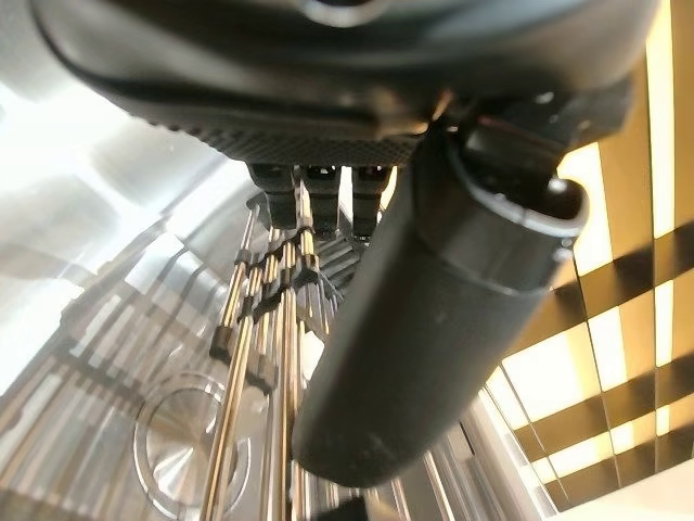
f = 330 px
shallower of the point at 467,333 and the point at 75,360 = the point at 467,333
depth of the point at 112,496 = 0.244 metres
sensor-to-point at 97,329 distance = 0.287 metres
camera-to-point at 554,274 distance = 0.060 metres
the point at 168,337 z distance from camera = 0.340 metres
range to the point at 69,85 = 0.304 metres
3D distance between the point at 97,329 and the point at 69,85 = 0.229 metres
real distance the point at 168,337 to the point at 467,333 = 0.359 metres
